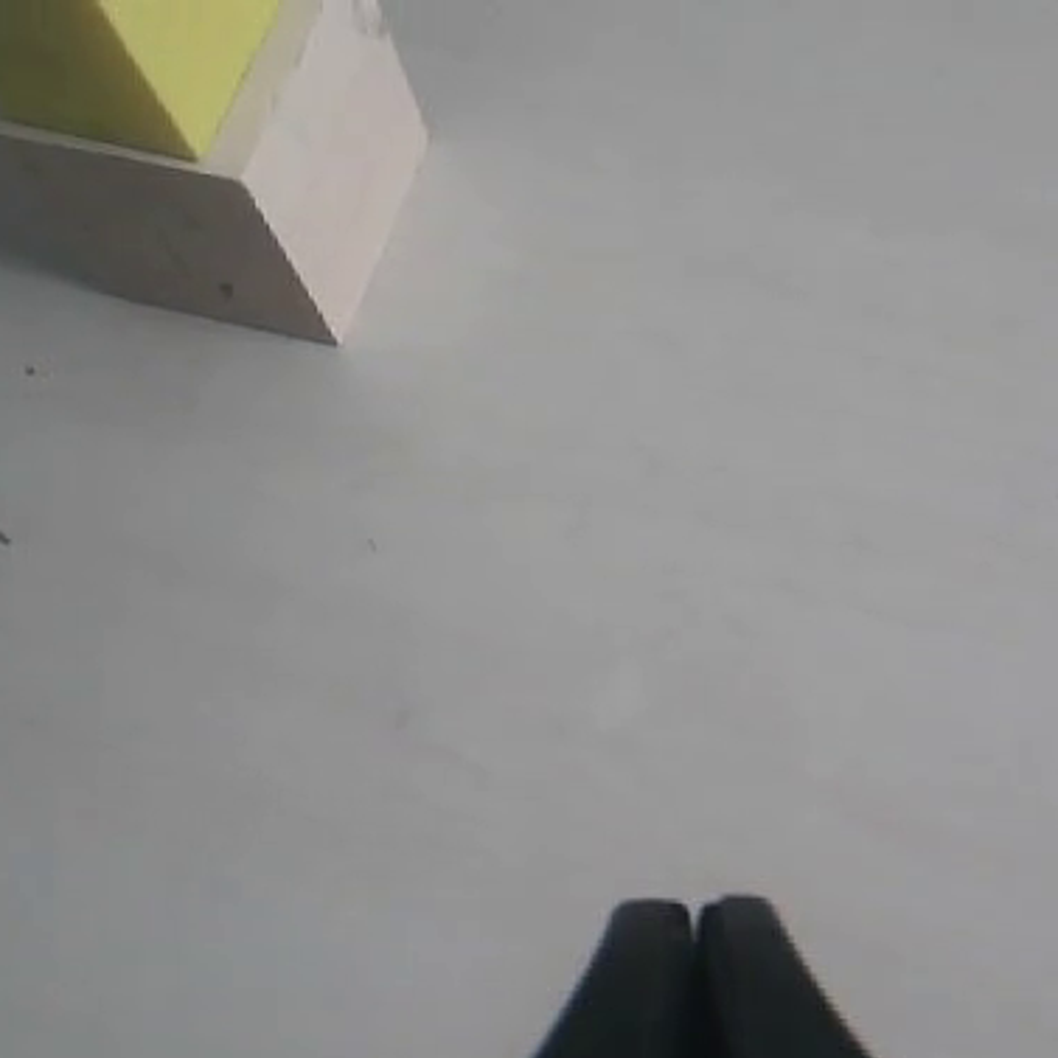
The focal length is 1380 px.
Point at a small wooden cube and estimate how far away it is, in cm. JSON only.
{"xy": [262, 237], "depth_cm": 37.8}
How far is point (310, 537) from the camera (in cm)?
40.6
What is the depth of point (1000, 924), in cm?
34.8
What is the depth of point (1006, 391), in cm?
40.2
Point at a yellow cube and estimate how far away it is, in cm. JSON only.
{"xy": [116, 71], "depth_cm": 33.1}
